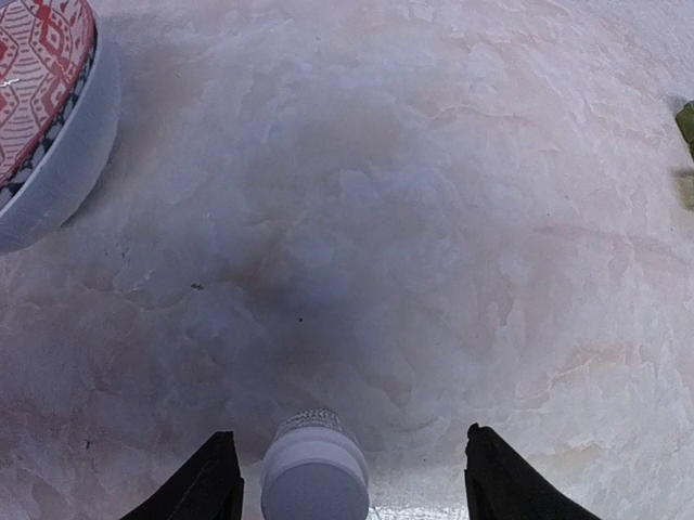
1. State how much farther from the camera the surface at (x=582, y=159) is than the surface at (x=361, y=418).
38 mm
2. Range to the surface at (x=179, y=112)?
170 mm
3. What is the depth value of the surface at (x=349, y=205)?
166 mm
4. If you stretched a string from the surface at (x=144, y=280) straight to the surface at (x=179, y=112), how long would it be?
85 mm
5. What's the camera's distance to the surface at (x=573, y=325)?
162 mm
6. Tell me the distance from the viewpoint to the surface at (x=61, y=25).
113 mm
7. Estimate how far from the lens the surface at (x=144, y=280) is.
151 mm
